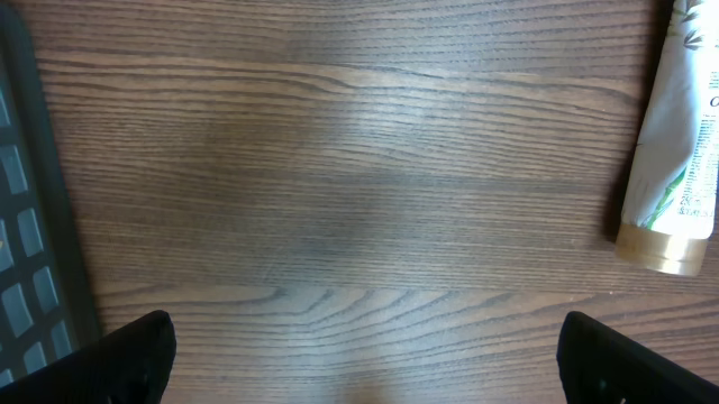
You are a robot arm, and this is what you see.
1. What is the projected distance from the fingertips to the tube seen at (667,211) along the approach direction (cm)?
14.2 centimetres more.
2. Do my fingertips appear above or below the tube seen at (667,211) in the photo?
In the photo, the fingertips are below the tube seen at (667,211).
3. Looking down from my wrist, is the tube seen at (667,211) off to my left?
No
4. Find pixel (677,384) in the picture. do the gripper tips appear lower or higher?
In the picture, the gripper tips appear higher than pixel (677,384).
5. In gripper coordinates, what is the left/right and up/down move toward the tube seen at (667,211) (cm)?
You'd move 20.3 centimetres to the right and 3.8 centimetres down.
